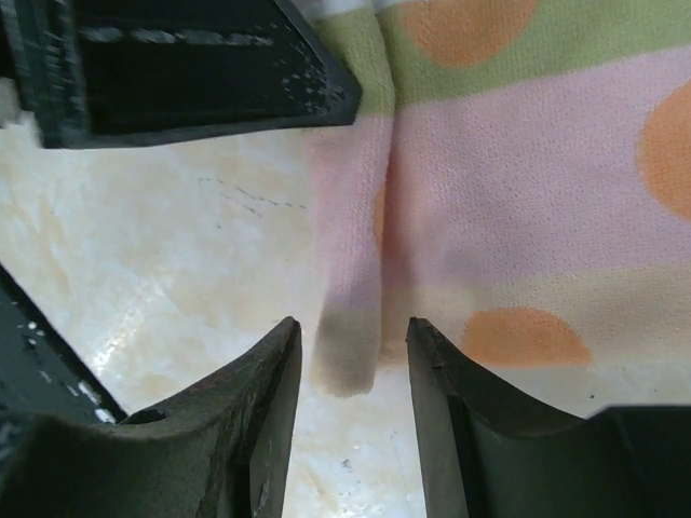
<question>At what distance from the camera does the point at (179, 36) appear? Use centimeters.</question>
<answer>I'd estimate 11.4 centimeters.</answer>
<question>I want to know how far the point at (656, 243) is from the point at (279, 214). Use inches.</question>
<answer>About 5.4 inches apart.</answer>
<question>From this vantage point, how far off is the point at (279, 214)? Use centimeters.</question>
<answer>It's 19.5 centimeters away.</answer>
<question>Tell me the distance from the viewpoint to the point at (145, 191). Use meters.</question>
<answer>Estimated at 0.218 meters.</answer>
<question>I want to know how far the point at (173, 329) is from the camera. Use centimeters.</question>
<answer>It's about 22.7 centimeters away.</answer>
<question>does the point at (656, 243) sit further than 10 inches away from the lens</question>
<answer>Nope.</answer>
